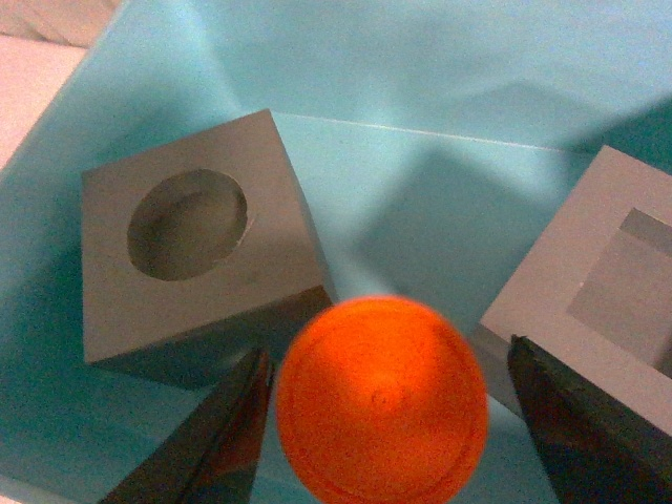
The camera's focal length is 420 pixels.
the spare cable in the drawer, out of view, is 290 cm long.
Question: How far off is pixel (319, 168) from whoever took this picture in cm? Digits only.
Answer: 27.1

Question: Quick one: depth of pixel (242, 88) in cm? Digits only.
Answer: 28.0

Question: How much distance separates the camera from the orange cylinder at (380, 400) in cm? Digits only.
Answer: 9.4

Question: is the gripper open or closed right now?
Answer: it looks closed around a round-ended object between its fingers.

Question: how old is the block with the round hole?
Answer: i can't tell its age from a photo.

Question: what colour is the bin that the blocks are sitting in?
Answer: it's a turquoise blue.

Question: Is pixel (217, 168) at less than 28 cm from the camera? Return a boolean.
Answer: true

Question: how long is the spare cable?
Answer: 290 cm

